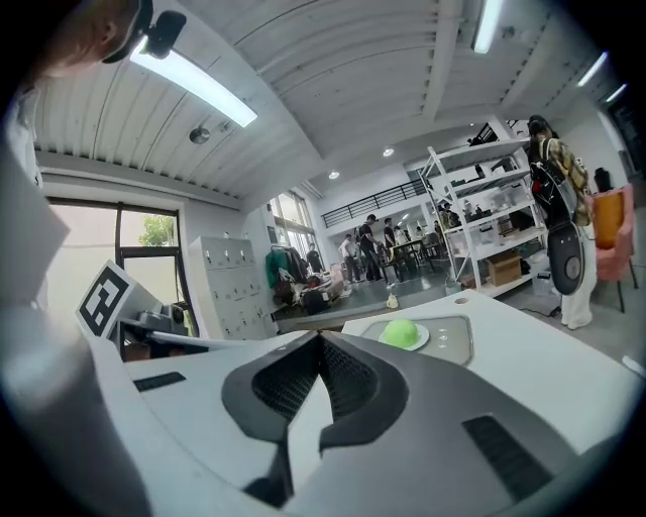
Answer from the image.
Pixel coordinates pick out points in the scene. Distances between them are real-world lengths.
Going straight from the point at <420, 270> to the point at <285, 234> covers 360 centimetres.
The distance of the point at <252, 204> from the point at <255, 320> is about 217 centimetres.
The scene depth at the point at <285, 234> is 423 centimetres.
Measured from the camera, the closer of the point at <252, 204> and the point at <255, 320> is the point at <255, 320>.
A string stretched from the point at <287, 268> to the point at <270, 210> would measure 181 centimetres.
